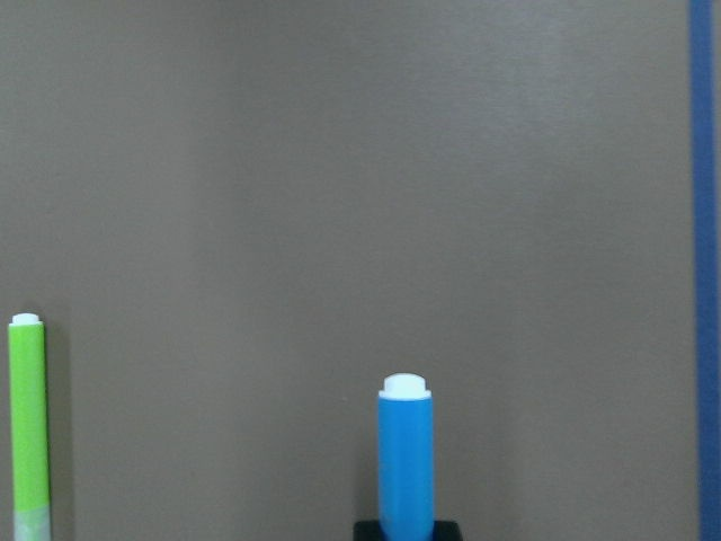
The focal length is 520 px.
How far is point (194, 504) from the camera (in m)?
0.256
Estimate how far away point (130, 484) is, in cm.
26.2
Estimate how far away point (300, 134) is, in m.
0.266
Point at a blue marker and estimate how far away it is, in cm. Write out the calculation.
Position in the image: (411, 451)
Endpoints: (379, 457), (432, 457)
Size in pixels = 432 - 379 = 53 px
Physical size: about 1.8 cm
Depth = focal length * physical size / size in pixels = 520 * 1.8 / 53 = 17.7 cm
